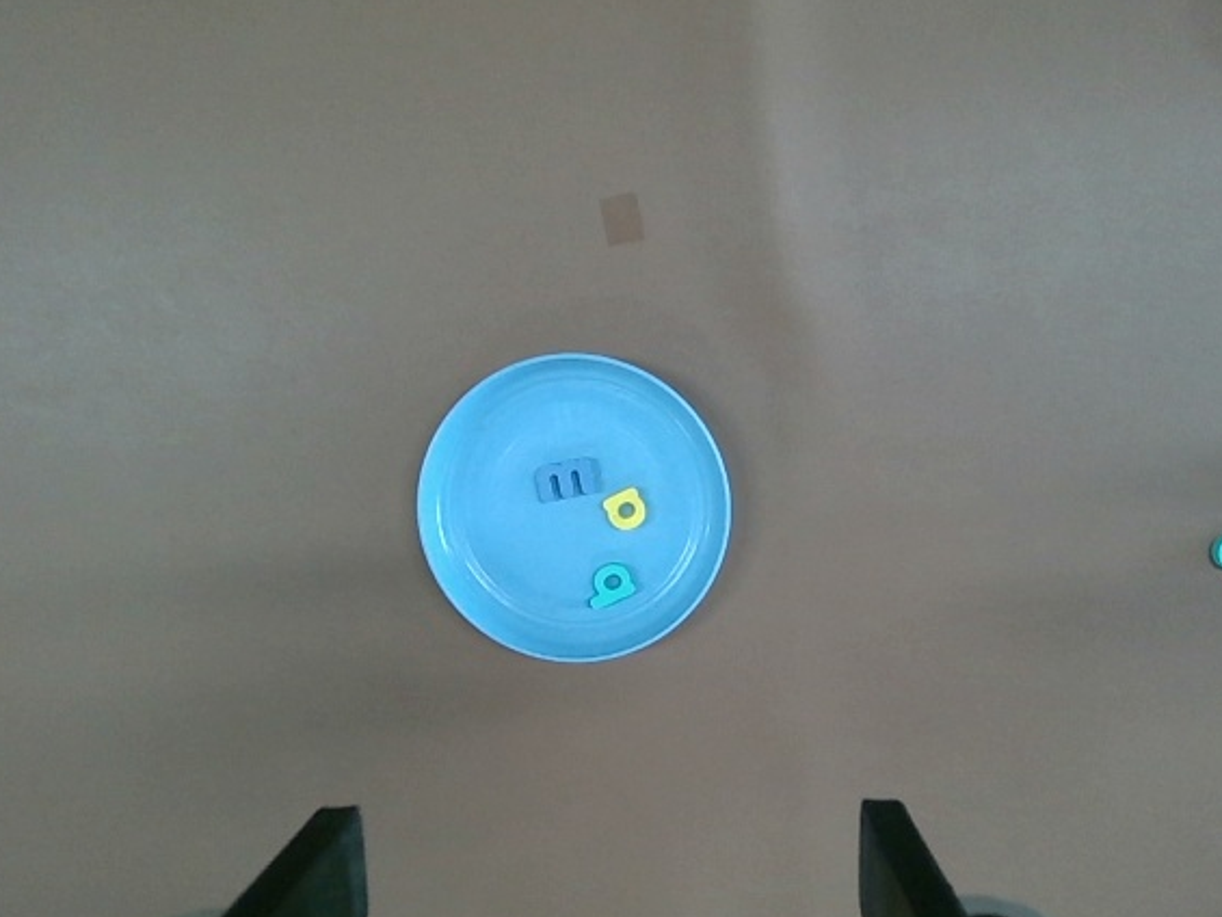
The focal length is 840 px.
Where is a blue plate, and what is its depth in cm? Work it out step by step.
Location: (572, 492)
Edges: (418, 508), (729, 508)
Apparent size = 729 - 418 = 311 px
Real size ≈ 19.8 cm
Distance = focal length × real size / apparent size = 840 × 19.8 / 311 = 53.5 cm
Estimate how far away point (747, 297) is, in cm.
53.7
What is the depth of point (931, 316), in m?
0.540
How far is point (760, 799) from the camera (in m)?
0.587
